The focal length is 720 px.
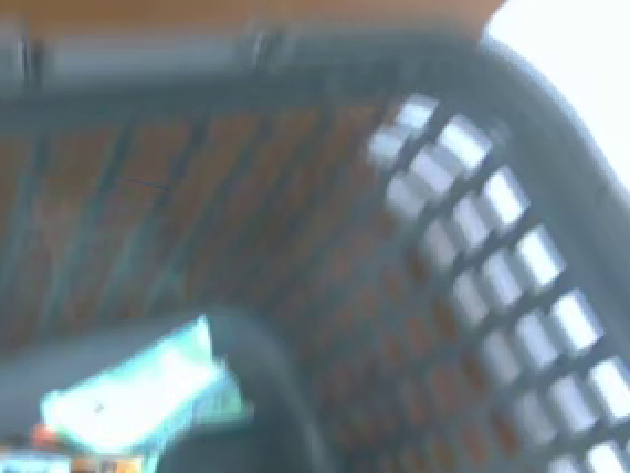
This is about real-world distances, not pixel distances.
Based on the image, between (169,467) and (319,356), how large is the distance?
0.414ft

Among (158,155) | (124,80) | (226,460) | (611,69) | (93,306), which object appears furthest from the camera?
(611,69)

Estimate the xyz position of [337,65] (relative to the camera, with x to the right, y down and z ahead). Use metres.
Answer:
(0.008, -0.075, 0.333)

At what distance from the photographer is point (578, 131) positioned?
1.265 ft

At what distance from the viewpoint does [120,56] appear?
0.270 metres

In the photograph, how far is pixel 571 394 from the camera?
1.242ft

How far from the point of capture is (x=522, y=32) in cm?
64.2

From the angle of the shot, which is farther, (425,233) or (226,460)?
(226,460)

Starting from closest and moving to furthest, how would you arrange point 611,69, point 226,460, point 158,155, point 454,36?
point 158,155, point 454,36, point 226,460, point 611,69

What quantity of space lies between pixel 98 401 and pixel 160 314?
0.074 m

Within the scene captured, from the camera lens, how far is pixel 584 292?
375mm

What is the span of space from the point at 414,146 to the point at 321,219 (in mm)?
70

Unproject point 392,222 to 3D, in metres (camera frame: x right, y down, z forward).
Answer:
(0.043, -0.008, 0.439)

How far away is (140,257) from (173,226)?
0.096 ft

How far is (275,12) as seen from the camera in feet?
1.596

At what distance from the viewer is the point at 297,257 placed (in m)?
0.468

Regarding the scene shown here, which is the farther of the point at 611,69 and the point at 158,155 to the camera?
the point at 611,69

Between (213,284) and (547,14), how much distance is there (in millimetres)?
356

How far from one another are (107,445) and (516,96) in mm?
297

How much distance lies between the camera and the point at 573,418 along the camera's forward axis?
0.378m

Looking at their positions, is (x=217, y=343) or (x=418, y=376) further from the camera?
(x=217, y=343)

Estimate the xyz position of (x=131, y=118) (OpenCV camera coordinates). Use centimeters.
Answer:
(-7.5, -4.8, 28.8)

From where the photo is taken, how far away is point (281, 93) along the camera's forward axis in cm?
32.7
